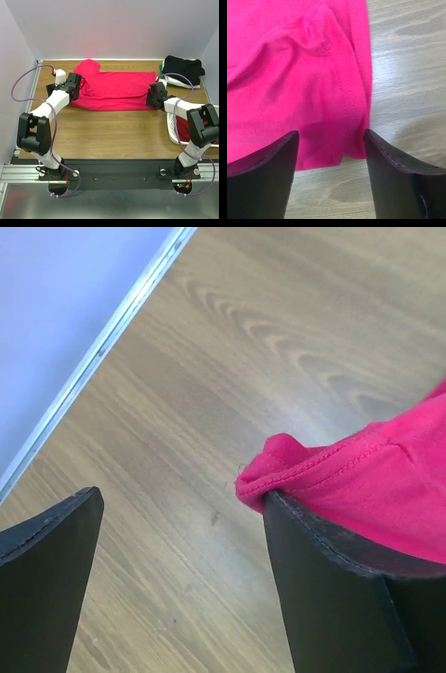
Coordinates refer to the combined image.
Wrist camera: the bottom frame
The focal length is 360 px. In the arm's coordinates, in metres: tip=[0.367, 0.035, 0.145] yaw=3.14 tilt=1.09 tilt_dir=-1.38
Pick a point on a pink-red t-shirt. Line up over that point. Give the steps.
Pink-red t-shirt: pixel (398, 488)
Spot straight below the gripper: (246, 503)
Error right in the picture ≈ 0.095 m
Error up in the picture ≈ 0.006 m
Picture right, in the arm's axes = (cos(yaw), sin(yaw)) = (cos(3.14), sin(3.14)) = (-1.000, 0.002)
Picture up, in the arm's axes = (-sin(yaw), cos(yaw)) = (-0.002, -1.000)
Move = error right * picture right + error up * picture up = 0.095 * (-1.000, 0.002) + 0.006 * (-0.002, -1.000) = (-0.095, -0.006) m
Target = tip + move = (0.367, 0.035) + (-0.095, -0.006) = (0.272, 0.029) m
Distance to move = sqrt((-0.095)^2 + (-0.006)^2) = 0.095 m
Lined up already (within 0.02 m)? 0.095 >= 0.02, so no
